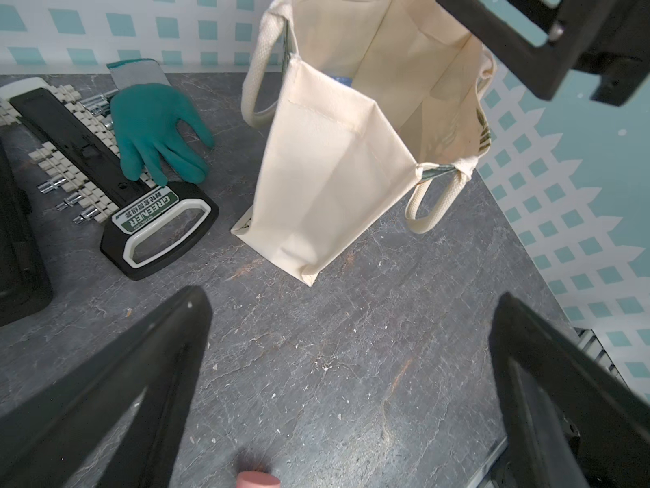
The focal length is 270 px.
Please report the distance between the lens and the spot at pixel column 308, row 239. 30.0 centimetres, roughly.
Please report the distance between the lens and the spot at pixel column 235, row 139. 42.8 centimetres, roughly.
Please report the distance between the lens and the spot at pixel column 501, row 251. 56.9 centimetres, roughly.
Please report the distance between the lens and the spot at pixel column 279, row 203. 26.8 centimetres, roughly.
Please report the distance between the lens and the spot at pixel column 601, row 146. 48.3 centimetres, roughly.
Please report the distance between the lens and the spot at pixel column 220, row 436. 29.9 centimetres, roughly.
